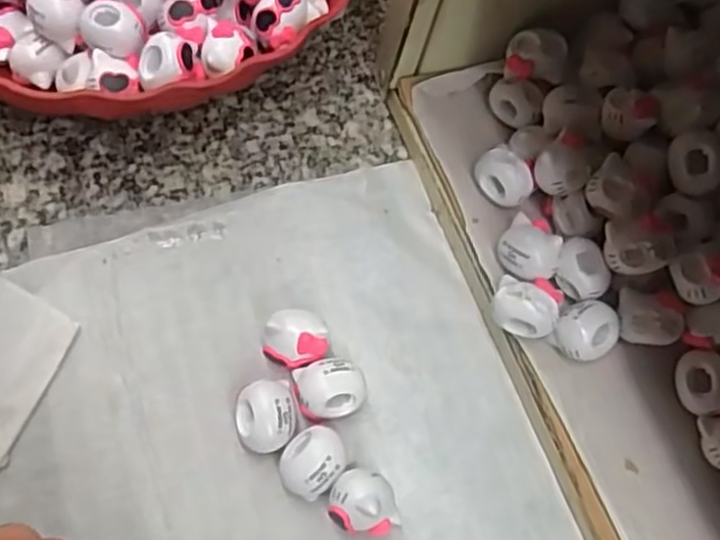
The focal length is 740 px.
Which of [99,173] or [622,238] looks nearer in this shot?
[622,238]

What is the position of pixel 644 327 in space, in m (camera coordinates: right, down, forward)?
(0.109, 0.022, 0.283)

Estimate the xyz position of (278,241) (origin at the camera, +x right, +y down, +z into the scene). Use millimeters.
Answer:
(-34, -12, 305)

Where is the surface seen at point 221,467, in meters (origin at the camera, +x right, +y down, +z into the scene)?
(-0.051, 0.072, 0.270)

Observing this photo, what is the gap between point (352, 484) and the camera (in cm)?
25.4

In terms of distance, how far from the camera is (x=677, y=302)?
0.936 ft

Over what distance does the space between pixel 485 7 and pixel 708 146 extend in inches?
4.01

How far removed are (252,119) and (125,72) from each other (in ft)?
0.202

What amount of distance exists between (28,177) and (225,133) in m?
0.085

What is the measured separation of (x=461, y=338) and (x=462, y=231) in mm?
45

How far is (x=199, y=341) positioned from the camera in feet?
0.943

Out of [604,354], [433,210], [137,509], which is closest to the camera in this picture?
[137,509]

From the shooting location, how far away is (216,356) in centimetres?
28.7

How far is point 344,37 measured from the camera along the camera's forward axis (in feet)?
1.187

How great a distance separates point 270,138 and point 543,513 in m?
0.194

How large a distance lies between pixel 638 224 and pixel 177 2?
0.666 feet

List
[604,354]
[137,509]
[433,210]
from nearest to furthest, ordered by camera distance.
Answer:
[137,509]
[604,354]
[433,210]

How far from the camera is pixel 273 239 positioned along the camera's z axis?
304 mm

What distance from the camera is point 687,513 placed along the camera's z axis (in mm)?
277

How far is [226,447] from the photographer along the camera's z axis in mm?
273

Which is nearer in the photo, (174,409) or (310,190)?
(174,409)

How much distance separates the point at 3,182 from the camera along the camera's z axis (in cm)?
30.8

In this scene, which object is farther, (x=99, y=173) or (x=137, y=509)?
(x=99, y=173)
